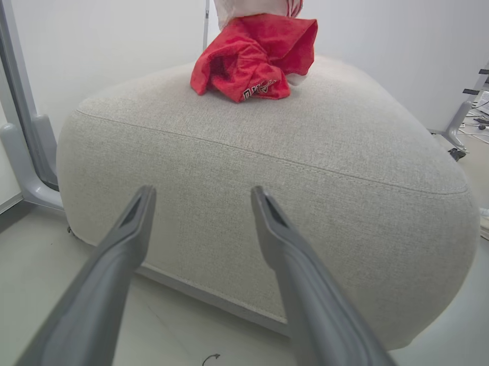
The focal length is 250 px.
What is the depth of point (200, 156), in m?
0.28
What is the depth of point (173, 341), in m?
0.41
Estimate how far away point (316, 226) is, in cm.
25.3
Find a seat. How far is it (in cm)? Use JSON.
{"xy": [267, 167], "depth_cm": 26.3}
